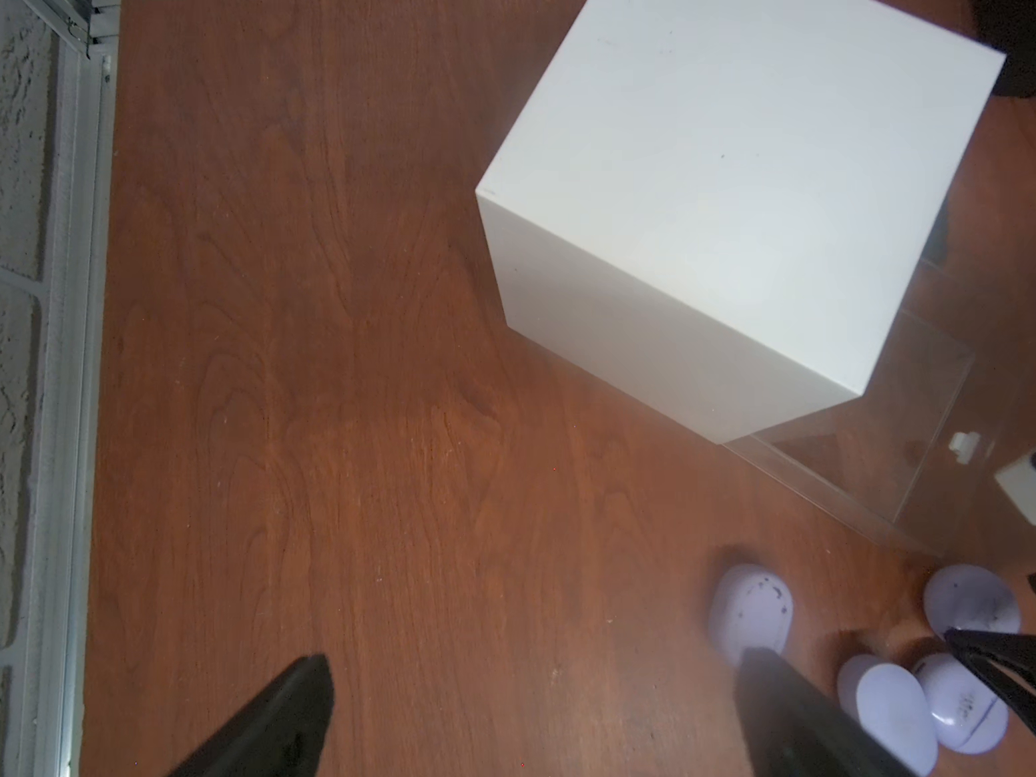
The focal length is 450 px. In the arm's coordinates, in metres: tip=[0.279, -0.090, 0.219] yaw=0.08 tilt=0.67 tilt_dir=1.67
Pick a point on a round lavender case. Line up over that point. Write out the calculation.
Round lavender case: pixel (972, 600)
Going straight down, the gripper lands at: (545, 555)
Gap right in the image ≈ 0.259 m
Gap up in the image ≈ -0.025 m
Image right, in the arm's axes = (cos(yaw), sin(yaw)) = (cos(0.08), sin(0.08)) = (0.997, 0.080)
Image up, in the arm's axes = (-sin(yaw), cos(yaw)) = (-0.080, 0.997)
Move = gap right × image right + gap up × image up = 0.259 × (0.997, 0.080) + (-0.025) × (-0.080, 0.997) = (0.260, -0.004) m
Target = tip + move = (0.279, -0.090) + (0.260, -0.004) = (0.539, -0.094) m
Length of the move = √(0.260² + (-0.004)²) = 0.260 m
Already lined up (within 0.02 m)? 0.260 ≥ 0.02, so no
